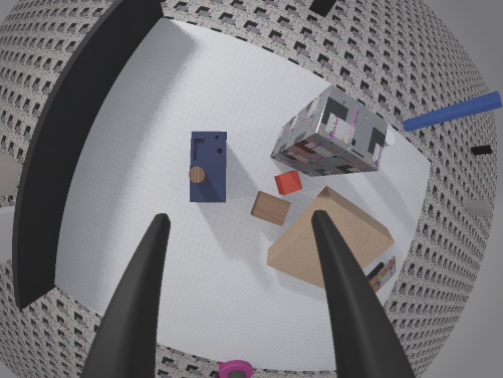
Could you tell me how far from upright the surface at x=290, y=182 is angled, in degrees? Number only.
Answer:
90
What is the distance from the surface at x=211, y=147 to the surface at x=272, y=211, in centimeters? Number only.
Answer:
15.8
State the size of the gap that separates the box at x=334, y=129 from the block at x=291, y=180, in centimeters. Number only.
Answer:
0.8
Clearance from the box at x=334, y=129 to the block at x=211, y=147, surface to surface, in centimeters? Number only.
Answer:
8.8
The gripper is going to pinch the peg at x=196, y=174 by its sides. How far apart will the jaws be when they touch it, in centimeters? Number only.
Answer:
2.1
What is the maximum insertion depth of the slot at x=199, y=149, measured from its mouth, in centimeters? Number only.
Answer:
0.4
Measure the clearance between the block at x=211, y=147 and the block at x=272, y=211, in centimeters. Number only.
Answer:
5.6
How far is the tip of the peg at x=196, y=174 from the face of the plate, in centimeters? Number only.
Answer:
5.2
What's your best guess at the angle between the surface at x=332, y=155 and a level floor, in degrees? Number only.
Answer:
90
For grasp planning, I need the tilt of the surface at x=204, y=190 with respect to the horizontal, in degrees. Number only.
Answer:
0
